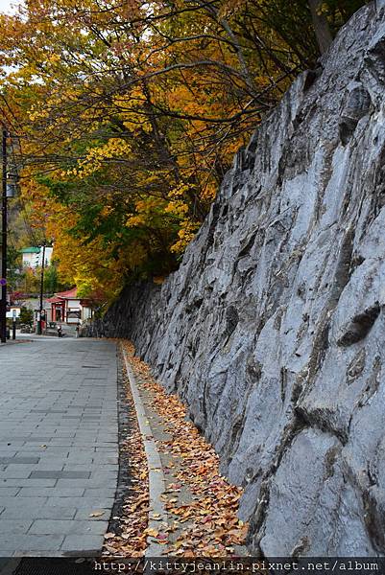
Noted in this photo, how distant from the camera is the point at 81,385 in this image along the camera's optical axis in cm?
1423

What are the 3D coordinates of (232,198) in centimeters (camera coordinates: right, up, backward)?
(77, 170, -1109)

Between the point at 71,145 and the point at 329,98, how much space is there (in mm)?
10070

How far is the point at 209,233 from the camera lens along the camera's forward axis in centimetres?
1274

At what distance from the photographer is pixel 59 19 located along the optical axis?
1023cm

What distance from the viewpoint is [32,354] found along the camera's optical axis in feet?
76.9

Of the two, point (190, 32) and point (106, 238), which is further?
point (106, 238)

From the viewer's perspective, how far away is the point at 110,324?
4125 cm

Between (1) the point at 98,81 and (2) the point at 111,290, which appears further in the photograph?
(2) the point at 111,290

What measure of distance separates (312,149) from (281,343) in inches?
102

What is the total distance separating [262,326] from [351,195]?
1988 mm

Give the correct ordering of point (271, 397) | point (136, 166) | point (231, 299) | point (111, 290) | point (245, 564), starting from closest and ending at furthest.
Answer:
point (245, 564), point (271, 397), point (231, 299), point (136, 166), point (111, 290)

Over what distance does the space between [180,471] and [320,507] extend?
347 centimetres

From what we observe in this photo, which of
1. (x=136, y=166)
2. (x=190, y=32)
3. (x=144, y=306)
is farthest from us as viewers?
(x=144, y=306)

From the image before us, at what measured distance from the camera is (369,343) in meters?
3.56

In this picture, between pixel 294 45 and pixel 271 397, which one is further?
pixel 294 45

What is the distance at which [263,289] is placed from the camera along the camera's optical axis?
6.95 m

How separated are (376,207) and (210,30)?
936 centimetres

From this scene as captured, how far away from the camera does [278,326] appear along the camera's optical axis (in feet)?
18.8

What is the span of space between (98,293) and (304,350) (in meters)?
40.4

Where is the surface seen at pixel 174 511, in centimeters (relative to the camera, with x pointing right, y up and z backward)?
(-17, -210, -543)

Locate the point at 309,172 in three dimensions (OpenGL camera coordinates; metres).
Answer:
(1.31, 1.29, -6.48)

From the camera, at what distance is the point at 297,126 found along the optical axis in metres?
7.66
